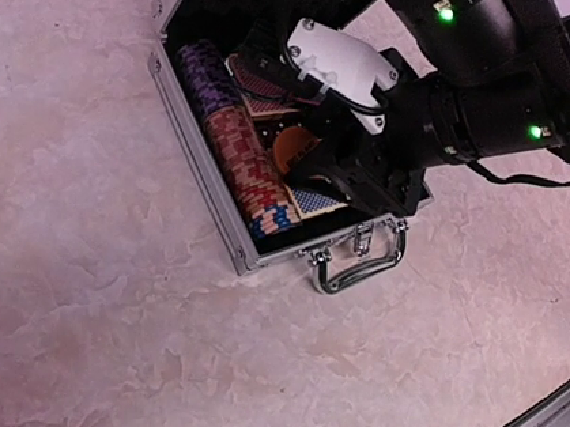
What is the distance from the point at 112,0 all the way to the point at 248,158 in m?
0.225

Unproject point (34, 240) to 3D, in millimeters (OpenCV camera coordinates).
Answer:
(-168, 15, 293)

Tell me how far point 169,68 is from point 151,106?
0.036 m

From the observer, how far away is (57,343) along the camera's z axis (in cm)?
27.3

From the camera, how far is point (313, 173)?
0.314 meters

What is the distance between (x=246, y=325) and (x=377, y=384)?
119 millimetres

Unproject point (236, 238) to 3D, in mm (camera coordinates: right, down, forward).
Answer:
(-35, 18, 344)

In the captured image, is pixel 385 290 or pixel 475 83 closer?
pixel 475 83

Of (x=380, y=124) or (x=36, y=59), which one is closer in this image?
(x=380, y=124)

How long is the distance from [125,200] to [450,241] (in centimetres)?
32.2

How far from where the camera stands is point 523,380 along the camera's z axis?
0.445m

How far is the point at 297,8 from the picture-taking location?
1.384 feet

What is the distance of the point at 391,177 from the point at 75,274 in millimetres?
213

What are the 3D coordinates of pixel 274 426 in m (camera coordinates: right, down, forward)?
(-0.009, 0.147, 0.311)

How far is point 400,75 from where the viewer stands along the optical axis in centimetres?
29.3

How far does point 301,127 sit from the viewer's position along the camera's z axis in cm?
40.7

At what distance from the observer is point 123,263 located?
0.316 m

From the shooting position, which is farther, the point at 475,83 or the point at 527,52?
the point at 475,83

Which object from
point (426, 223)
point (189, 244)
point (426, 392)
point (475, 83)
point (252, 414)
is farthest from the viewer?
point (426, 223)

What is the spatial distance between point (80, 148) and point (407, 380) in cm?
32.1

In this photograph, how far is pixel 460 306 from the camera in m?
0.445

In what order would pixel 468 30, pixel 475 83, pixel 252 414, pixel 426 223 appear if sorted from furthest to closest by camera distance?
pixel 426 223 → pixel 252 414 → pixel 475 83 → pixel 468 30

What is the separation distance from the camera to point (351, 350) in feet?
1.204
